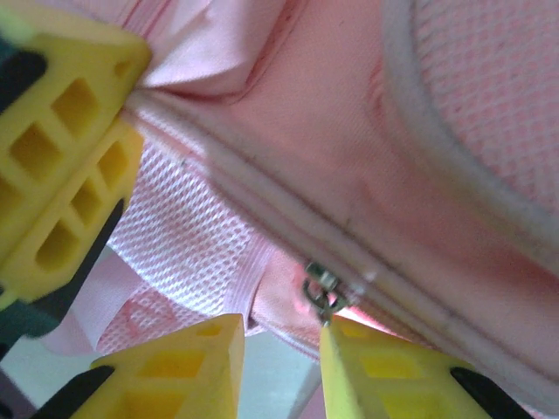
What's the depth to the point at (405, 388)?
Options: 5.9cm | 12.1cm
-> 5.9cm
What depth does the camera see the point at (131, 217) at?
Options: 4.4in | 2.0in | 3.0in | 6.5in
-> 4.4in
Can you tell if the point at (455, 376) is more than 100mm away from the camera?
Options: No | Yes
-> No
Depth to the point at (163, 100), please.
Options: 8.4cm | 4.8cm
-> 8.4cm
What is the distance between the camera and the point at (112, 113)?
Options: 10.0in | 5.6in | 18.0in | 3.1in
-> 3.1in
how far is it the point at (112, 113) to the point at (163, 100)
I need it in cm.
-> 1.2cm
